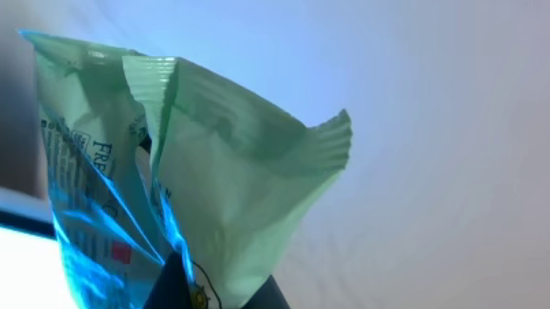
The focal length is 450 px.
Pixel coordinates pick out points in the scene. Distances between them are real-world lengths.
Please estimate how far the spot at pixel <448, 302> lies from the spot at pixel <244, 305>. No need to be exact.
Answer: 38 cm
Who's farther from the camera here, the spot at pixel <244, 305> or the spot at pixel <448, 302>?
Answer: The spot at pixel <448, 302>
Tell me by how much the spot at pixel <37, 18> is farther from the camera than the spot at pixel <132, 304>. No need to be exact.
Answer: 4 cm
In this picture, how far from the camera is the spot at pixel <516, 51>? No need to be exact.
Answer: 24 cm
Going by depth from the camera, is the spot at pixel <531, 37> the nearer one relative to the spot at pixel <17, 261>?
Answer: No
